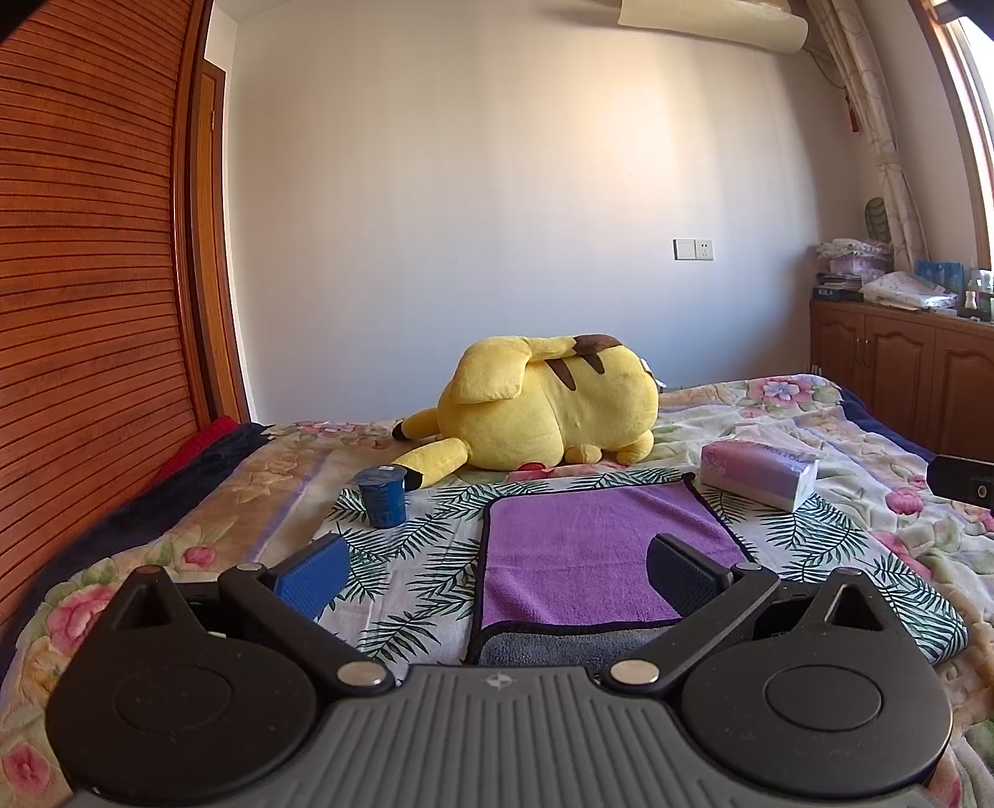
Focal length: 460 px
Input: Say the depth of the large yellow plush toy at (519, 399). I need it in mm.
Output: Close to 718 millimetres.
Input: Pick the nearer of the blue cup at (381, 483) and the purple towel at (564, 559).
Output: The purple towel, it seems.
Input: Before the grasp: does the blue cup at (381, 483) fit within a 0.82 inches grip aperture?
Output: No
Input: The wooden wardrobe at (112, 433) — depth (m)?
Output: About 0.531 metres.
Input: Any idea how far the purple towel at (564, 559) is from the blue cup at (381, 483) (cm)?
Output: Close to 23.0 centimetres.
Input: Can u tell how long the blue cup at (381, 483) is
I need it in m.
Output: I'd put the blue cup at (381, 483) at 0.076 metres.
